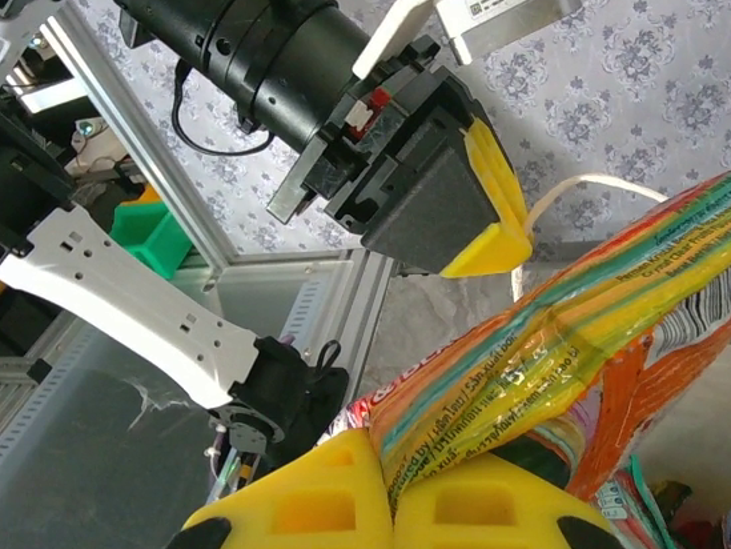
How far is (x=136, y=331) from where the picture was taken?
405 mm

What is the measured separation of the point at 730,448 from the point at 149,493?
0.560 m

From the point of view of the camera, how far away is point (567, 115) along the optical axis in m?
0.543

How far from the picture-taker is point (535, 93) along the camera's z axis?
0.535m

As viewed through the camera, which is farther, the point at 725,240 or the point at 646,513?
the point at 646,513

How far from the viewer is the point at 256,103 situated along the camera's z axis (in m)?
0.208

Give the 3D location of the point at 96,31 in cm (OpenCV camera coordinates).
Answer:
(-32.0, -29.0, 62.2)

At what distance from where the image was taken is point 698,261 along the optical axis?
0.079 meters

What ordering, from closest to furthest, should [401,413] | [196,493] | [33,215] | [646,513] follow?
[401,413]
[646,513]
[33,215]
[196,493]

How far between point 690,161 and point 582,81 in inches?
6.09

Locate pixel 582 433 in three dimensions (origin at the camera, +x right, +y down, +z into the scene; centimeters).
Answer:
(3.5, 2.6, 8.3)

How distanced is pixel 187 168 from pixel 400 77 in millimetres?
629

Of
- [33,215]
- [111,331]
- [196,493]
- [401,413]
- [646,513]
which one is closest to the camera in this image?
[401,413]

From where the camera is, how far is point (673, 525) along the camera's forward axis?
0.305 metres

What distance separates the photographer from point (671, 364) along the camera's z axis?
0.092 meters

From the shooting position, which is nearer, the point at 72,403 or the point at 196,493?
the point at 196,493

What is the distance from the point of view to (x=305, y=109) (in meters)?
0.199

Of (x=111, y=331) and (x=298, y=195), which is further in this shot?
(x=111, y=331)

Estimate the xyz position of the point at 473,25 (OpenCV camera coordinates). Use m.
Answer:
(0.034, -0.079, 0.163)

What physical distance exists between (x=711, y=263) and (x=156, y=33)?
21.4 centimetres

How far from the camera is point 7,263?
0.364 meters

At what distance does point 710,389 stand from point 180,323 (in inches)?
14.26

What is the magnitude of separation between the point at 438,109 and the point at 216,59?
0.088 meters
